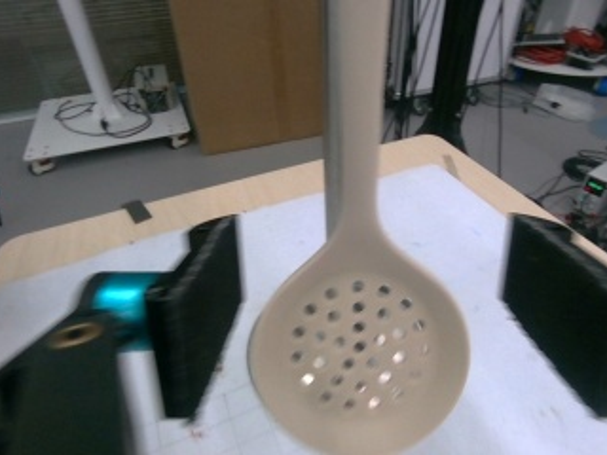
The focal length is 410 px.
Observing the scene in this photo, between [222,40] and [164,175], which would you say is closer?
[222,40]

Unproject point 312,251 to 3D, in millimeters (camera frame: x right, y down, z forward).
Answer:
(9, 24, 422)

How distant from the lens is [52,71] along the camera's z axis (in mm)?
2296

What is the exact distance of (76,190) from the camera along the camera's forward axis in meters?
1.745

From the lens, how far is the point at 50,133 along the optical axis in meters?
1.969

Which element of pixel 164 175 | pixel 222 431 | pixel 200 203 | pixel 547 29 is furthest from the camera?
pixel 547 29

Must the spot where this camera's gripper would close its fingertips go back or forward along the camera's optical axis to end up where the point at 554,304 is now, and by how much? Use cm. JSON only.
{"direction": "back", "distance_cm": 2.9}

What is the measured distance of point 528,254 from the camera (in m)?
0.091

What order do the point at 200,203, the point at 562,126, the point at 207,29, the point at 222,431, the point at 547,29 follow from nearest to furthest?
the point at 222,431 → the point at 200,203 → the point at 207,29 → the point at 562,126 → the point at 547,29

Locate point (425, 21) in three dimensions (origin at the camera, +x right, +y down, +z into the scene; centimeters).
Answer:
(38.7, -65.2, 127.7)

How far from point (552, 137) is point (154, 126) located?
1942mm

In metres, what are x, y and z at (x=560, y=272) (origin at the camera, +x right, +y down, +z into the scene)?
(0.052, 0.009, 0.081)

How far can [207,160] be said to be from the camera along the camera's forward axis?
1.898 meters

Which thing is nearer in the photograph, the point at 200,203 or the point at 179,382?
the point at 179,382

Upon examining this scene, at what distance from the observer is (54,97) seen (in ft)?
7.763

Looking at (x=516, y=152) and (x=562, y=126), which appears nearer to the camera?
(x=516, y=152)

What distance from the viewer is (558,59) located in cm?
235.8

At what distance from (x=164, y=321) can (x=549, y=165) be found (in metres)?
2.060

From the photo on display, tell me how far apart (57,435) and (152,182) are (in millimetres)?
1835

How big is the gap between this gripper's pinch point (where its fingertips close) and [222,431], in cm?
22.9

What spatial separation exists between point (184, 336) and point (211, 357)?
1.4cm

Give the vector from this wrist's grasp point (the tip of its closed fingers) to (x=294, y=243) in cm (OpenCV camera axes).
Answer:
(-2.4, 1.0, 32.1)

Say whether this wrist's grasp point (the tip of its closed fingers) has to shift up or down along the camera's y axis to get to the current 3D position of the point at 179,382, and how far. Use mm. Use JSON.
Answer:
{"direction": "down", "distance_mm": 20}

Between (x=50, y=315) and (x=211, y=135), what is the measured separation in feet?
5.320

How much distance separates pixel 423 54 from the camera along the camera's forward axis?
1.412m

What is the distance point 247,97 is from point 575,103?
1799mm

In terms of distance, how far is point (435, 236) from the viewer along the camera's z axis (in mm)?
429
